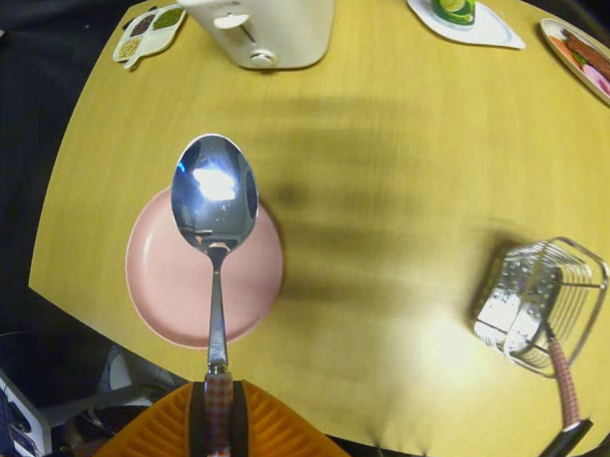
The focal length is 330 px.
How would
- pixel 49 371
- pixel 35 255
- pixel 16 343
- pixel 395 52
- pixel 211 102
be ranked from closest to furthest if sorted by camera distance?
1. pixel 395 52
2. pixel 211 102
3. pixel 35 255
4. pixel 16 343
5. pixel 49 371

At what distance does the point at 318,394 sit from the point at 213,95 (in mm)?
449

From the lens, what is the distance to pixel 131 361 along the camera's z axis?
1.25m

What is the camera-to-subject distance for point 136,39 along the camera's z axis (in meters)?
0.48

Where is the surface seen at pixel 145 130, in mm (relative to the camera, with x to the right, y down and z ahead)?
(-232, -180, 437)

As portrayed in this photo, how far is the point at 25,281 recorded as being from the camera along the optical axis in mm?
778

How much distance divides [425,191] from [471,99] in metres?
0.15

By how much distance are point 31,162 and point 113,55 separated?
0.53 m

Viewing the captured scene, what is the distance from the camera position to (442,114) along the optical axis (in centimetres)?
32.0

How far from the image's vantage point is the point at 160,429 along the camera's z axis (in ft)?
0.25

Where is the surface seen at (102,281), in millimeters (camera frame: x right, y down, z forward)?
(-300, 89, 415)

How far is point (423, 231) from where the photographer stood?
1.011 feet

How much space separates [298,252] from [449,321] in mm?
176

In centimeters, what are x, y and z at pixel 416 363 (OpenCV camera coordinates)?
(11.8, 14.5, 28.5)

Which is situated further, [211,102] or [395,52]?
[211,102]

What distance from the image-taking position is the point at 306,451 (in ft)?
0.24

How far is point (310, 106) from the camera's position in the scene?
1.200 feet

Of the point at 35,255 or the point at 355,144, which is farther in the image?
the point at 35,255

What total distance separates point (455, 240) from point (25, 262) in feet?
3.77

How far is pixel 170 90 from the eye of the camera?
43.8 cm

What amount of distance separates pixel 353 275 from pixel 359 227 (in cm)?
5.5

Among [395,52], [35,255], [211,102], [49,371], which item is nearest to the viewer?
[395,52]

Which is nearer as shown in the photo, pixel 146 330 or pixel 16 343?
pixel 146 330
